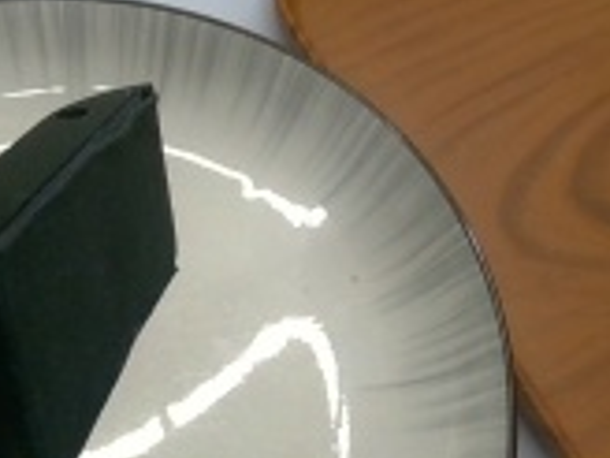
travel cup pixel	not found
